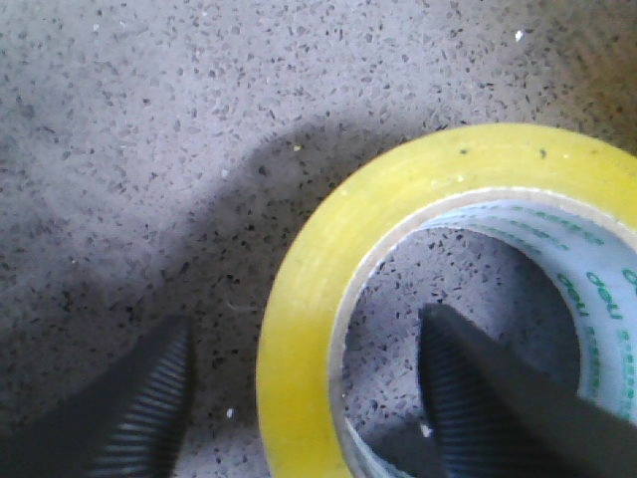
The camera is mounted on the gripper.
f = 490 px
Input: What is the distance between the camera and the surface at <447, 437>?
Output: The depth is 9.9 cm.
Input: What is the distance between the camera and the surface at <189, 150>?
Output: The depth is 16.3 cm.
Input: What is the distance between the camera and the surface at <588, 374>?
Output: The depth is 14.4 cm.
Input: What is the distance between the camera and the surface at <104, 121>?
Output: The depth is 16.4 cm.
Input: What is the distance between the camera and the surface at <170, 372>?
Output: The depth is 9.5 cm.
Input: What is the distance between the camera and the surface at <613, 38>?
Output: The depth is 16.9 cm.
